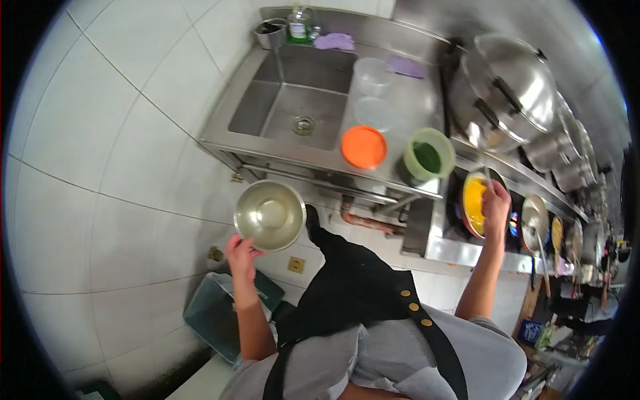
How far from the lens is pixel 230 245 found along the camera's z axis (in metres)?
0.45

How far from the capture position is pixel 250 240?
0.46m

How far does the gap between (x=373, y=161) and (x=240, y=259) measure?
49.0cm

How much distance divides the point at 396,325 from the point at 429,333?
0.05 meters

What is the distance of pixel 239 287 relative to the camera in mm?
389

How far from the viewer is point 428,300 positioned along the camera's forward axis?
3.998 ft

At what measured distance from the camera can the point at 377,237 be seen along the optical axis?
1370 mm

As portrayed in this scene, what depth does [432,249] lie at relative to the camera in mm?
658

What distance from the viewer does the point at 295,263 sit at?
134.2 centimetres

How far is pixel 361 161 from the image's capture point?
654 millimetres

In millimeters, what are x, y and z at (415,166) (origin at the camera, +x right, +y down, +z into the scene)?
(250, -76, 503)

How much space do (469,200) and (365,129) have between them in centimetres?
45.9

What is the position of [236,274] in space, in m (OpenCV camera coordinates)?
(-0.184, 0.174, 0.398)

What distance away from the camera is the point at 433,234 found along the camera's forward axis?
66.8cm

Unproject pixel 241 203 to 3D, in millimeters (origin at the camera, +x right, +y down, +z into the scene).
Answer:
(-190, 21, 466)
